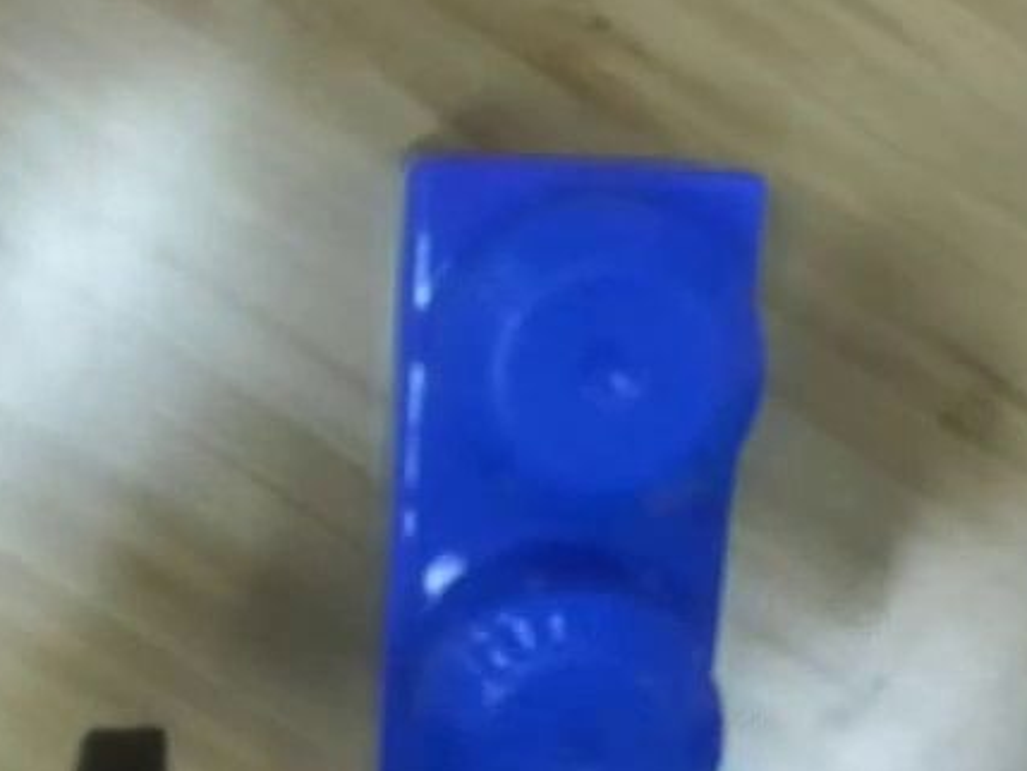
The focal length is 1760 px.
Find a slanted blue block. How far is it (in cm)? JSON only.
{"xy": [578, 386], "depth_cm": 14.0}
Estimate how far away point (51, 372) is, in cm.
19.9
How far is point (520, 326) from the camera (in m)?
0.14
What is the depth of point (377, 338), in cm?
19.7
